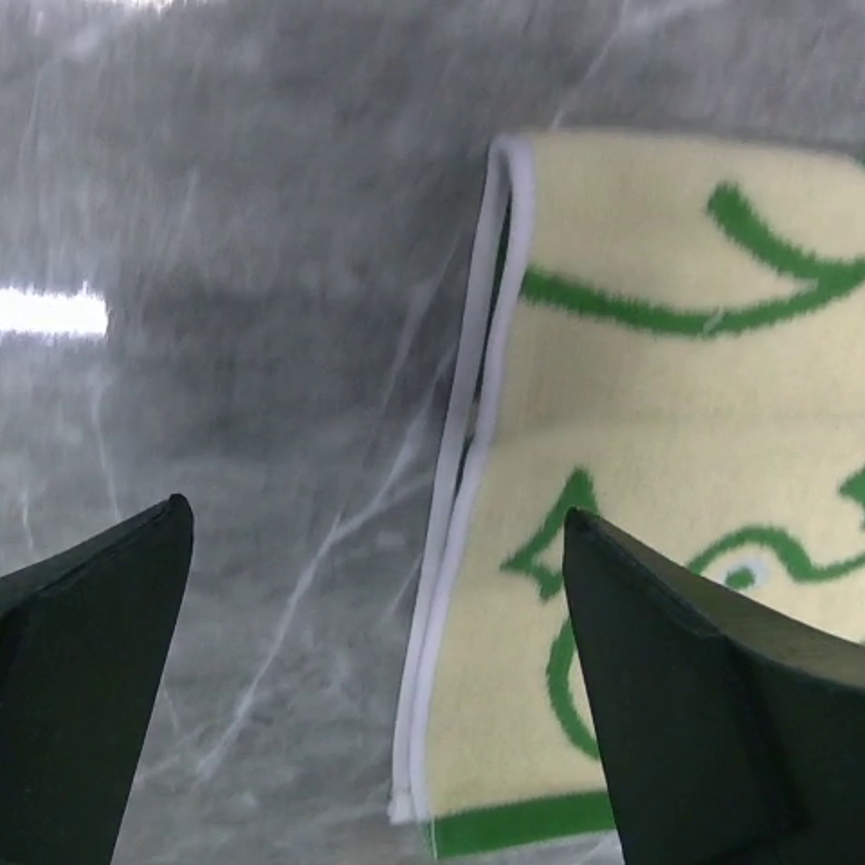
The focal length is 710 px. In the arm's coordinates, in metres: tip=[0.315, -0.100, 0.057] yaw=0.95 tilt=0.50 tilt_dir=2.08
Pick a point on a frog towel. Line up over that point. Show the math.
Frog towel: pixel (723, 352)
Where the gripper would land: (343, 433)
Error right in the image ≈ 0.104 m
Error up in the image ≈ 0.019 m
Image right, in the arm's axes = (cos(yaw), sin(yaw)) = (cos(0.95), sin(0.95)) = (0.582, 0.813)
Image up, in the arm's axes = (-sin(yaw), cos(yaw)) = (-0.813, 0.582)
Move = error right × image right + error up × image up = 0.104 × (0.582, 0.813) + 0.019 × (-0.813, 0.582) = (0.045, 0.096) m
Target = tip + move = (0.315, -0.100) + (0.045, 0.096) = (0.360, -0.004) m
Distance to move = √(0.045² + 0.096²) = 0.106 m
Lined up before the move (within 0.02 m)? 0.106 ≥ 0.02, so no
